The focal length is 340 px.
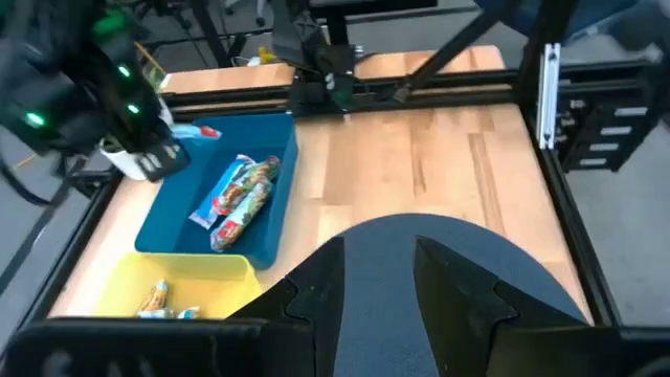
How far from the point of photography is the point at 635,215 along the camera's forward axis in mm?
1301

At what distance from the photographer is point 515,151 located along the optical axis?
53.7cm

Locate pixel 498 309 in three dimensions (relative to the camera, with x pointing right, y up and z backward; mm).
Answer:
(29, -21, -60)

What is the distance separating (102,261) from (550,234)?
66.0 cm

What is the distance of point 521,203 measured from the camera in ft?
1.579

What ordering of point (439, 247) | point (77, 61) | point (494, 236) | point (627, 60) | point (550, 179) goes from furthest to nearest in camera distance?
point (627, 60)
point (550, 179)
point (494, 236)
point (77, 61)
point (439, 247)

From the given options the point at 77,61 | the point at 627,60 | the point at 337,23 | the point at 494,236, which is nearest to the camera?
the point at 77,61

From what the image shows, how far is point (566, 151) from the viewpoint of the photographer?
66.3 cm

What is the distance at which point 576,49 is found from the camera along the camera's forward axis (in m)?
1.458

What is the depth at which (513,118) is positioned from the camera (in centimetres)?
57.8

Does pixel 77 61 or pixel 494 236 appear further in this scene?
pixel 494 236

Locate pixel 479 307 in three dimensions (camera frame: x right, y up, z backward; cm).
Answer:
(2.6, -2.1, -6.2)

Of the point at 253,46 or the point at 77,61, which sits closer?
the point at 77,61

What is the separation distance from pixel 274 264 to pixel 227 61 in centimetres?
213.2

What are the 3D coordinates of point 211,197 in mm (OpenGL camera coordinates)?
(-198, -8, -531)

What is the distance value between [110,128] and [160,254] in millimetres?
171

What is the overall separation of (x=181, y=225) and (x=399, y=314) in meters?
0.360

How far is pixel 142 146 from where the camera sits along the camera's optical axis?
401 mm

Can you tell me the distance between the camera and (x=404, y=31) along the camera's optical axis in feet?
7.517

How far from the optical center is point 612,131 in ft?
1.997

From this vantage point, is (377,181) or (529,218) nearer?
(529,218)

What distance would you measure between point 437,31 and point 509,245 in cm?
216.5
